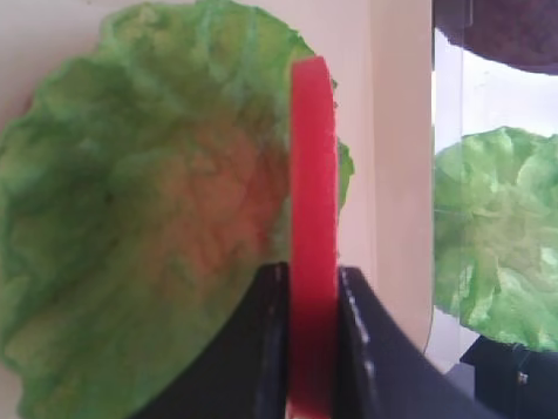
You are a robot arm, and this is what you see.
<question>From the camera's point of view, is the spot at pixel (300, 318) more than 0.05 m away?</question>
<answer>Yes</answer>
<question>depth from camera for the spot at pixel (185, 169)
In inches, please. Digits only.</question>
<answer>5.8</answer>
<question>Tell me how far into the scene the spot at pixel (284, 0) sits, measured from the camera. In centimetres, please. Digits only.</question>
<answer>19.2</answer>
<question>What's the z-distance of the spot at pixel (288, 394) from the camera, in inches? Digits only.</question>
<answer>4.1</answer>
